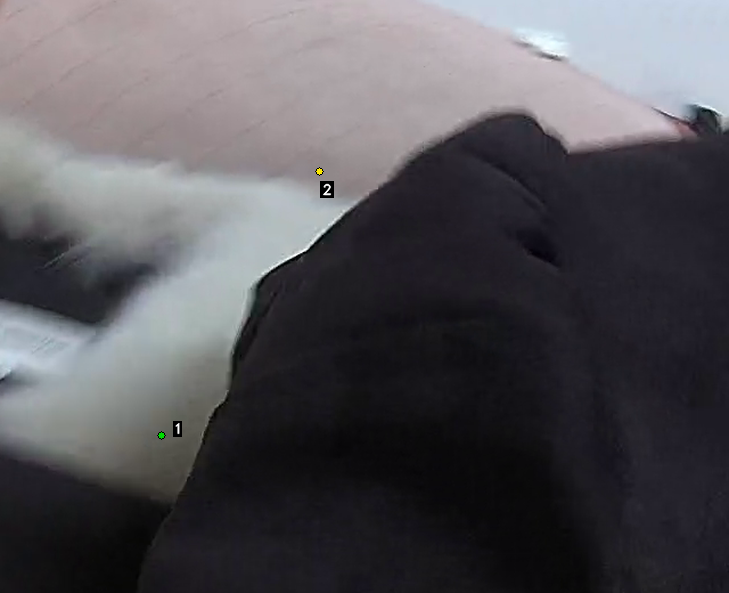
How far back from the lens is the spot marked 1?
About 19.6 centimeters
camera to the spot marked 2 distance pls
About 48.1 centimeters
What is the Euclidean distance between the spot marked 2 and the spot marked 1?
About 31.4 centimeters
